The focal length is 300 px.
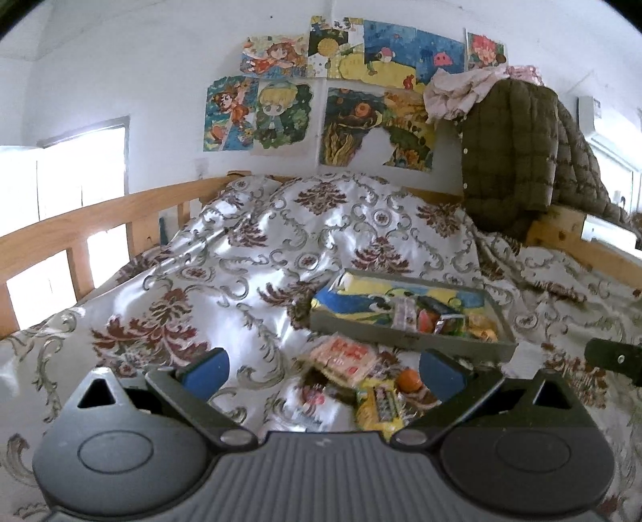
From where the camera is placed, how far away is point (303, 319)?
1.659 ft

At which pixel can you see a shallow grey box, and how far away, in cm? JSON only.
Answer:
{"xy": [405, 337], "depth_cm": 44.3}

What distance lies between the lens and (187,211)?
0.796m

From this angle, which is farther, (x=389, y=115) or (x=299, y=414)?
(x=389, y=115)

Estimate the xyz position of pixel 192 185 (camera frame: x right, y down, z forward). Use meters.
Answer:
(-0.403, -0.283, 0.809)

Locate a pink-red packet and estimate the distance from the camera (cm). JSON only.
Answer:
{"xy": [345, 357], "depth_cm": 37.8}

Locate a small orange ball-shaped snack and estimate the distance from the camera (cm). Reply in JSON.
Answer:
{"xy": [409, 380], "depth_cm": 37.6}

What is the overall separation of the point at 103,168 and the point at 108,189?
13.7 centimetres

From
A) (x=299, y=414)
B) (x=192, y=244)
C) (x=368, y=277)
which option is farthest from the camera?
(x=368, y=277)

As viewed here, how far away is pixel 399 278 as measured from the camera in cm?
67.4

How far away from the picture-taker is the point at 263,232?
2.537 ft

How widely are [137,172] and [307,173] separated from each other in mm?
904

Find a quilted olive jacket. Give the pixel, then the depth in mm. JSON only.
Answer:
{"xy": [518, 149], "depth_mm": 784}

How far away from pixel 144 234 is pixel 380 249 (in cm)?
60.6

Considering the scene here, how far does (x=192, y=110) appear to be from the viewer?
1161mm

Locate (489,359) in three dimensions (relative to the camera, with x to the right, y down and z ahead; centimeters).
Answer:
(26.9, 13.3, 42.2)

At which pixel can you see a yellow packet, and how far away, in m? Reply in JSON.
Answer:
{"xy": [381, 406], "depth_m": 0.318}

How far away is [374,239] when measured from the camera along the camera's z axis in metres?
0.829

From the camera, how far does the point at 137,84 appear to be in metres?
1.078

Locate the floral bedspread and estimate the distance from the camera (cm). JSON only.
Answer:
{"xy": [281, 241], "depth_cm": 76.4}

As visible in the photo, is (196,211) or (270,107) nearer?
(196,211)

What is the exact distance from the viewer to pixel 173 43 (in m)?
1.006

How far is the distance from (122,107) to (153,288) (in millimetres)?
1443
